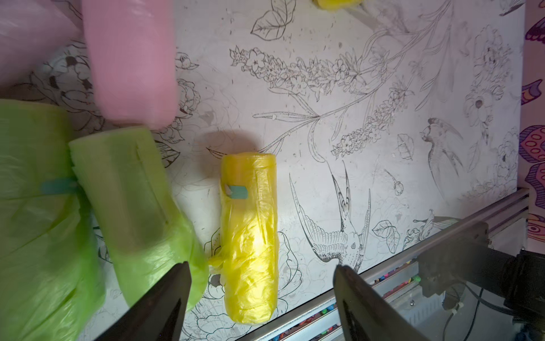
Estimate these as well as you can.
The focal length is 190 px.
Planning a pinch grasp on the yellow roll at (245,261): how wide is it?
5.0 cm

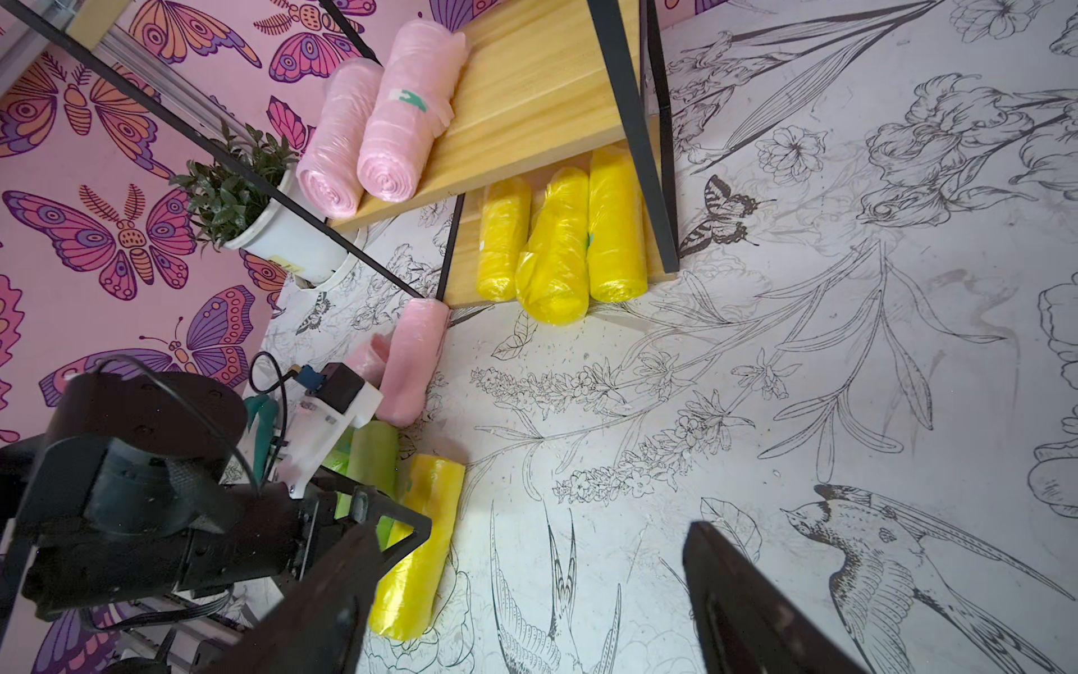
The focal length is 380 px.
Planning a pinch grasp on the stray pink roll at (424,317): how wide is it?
5.5 cm

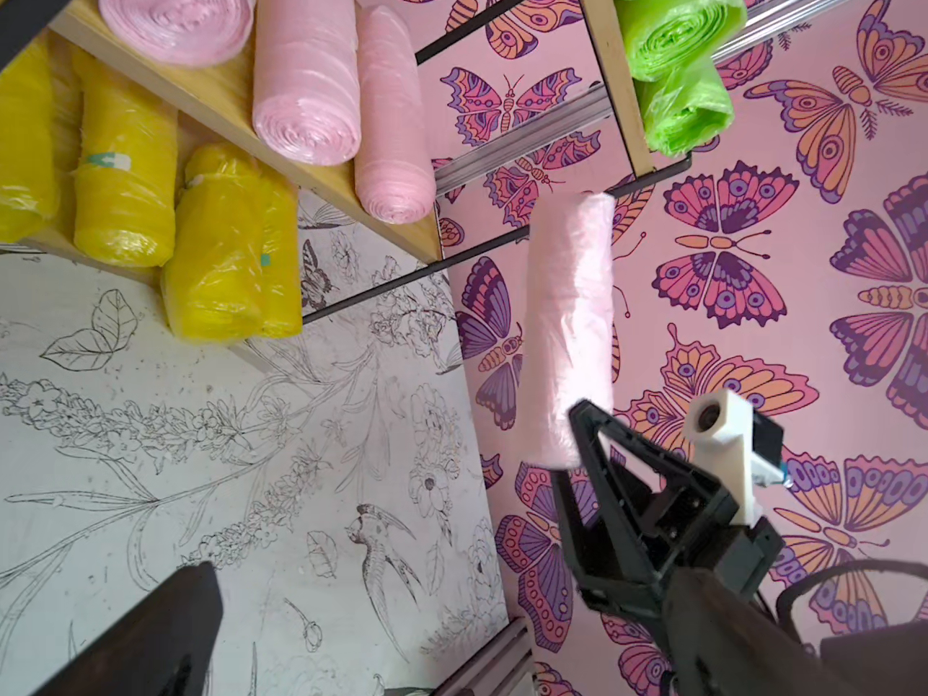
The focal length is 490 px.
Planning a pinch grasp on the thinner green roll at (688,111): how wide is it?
4.9 cm

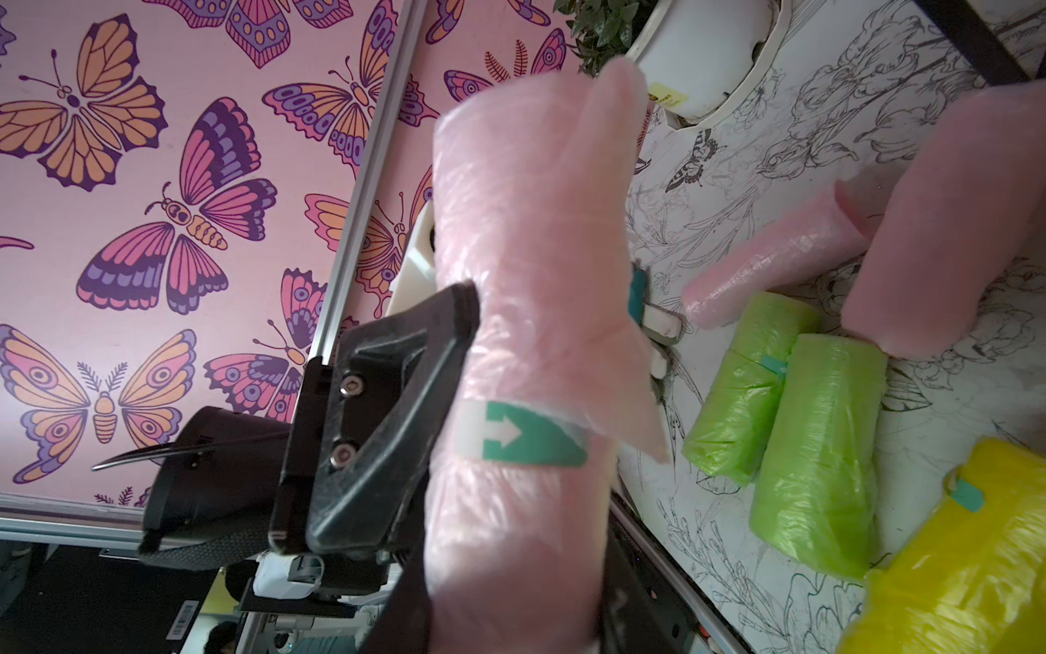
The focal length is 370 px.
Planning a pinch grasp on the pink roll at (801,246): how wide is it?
4.7 cm

